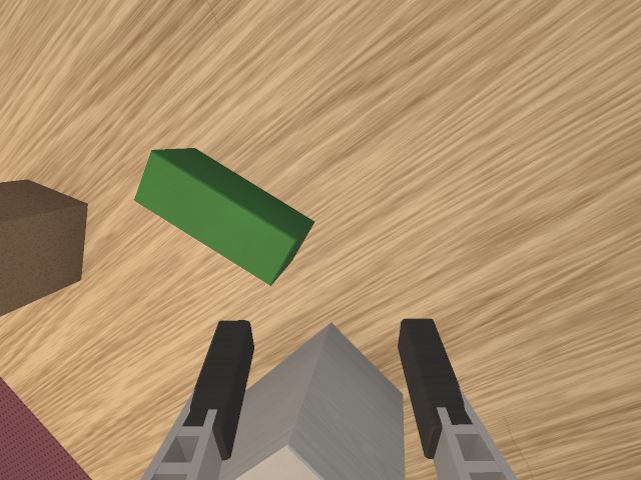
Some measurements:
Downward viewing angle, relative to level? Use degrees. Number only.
70
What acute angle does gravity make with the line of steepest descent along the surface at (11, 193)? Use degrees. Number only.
0
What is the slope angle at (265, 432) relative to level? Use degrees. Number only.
90
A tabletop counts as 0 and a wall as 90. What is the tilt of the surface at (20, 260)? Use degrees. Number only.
90
